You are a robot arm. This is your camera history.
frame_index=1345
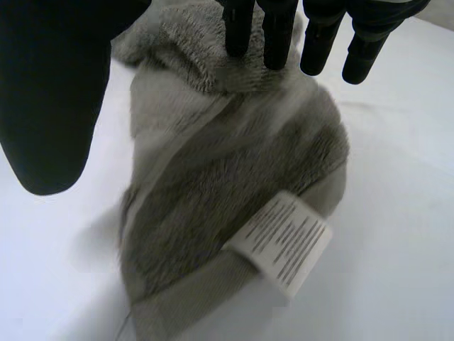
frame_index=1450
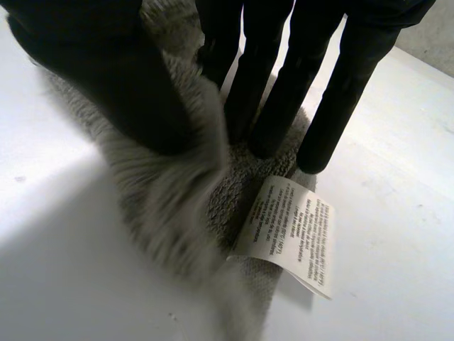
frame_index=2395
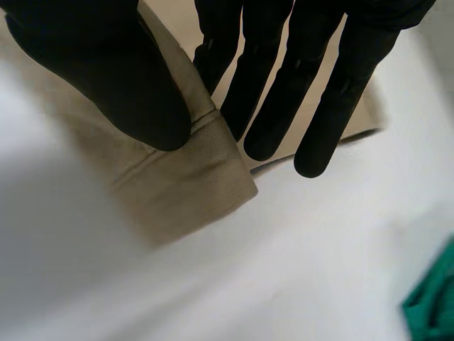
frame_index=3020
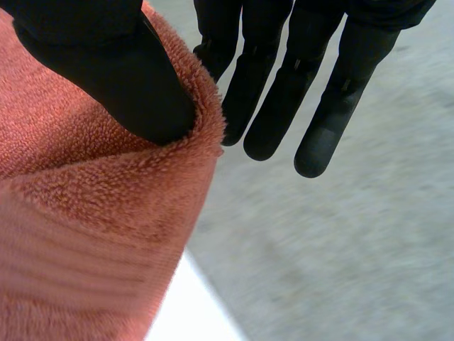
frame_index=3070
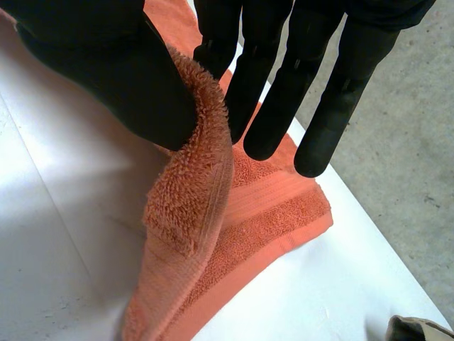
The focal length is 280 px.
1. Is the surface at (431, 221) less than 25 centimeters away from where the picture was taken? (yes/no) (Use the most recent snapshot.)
no
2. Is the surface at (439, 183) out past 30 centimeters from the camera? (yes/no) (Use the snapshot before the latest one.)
yes
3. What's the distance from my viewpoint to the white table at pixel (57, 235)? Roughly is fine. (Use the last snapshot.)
14 centimeters
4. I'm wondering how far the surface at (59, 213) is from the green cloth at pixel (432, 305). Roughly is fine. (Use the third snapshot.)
36 centimeters
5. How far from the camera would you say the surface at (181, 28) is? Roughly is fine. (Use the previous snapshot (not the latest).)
63 centimeters
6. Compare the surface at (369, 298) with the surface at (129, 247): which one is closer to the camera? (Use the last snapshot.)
the surface at (129, 247)
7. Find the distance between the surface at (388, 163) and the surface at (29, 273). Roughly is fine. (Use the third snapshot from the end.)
39 centimeters
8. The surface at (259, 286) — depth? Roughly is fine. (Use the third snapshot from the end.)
21 centimeters
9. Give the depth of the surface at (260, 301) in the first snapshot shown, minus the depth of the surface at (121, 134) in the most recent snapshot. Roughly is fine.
-8 centimeters
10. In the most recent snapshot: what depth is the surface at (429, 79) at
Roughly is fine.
49 centimeters
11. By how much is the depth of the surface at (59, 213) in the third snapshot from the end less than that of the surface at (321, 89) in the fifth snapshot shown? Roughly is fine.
42 centimeters
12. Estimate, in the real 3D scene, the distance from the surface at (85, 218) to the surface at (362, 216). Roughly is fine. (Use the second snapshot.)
14 centimeters
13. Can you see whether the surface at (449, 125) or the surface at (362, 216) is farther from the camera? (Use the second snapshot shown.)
the surface at (449, 125)
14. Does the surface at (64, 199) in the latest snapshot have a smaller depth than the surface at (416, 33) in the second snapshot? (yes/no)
yes
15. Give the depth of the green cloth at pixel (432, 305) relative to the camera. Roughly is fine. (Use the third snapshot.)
29 centimeters
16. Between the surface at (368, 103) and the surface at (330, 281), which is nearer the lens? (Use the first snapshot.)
the surface at (330, 281)
